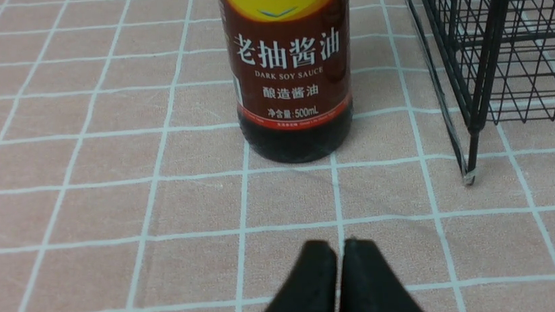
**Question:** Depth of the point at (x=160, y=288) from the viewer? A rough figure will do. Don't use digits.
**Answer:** Thirty centimetres.

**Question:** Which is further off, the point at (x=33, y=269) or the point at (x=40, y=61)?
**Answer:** The point at (x=40, y=61).

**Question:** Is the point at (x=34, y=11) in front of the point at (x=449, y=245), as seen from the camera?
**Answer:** No.

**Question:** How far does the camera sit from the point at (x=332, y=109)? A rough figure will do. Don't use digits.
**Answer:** Thirty-two centimetres.

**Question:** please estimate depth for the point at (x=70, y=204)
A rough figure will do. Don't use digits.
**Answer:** Thirty-four centimetres.

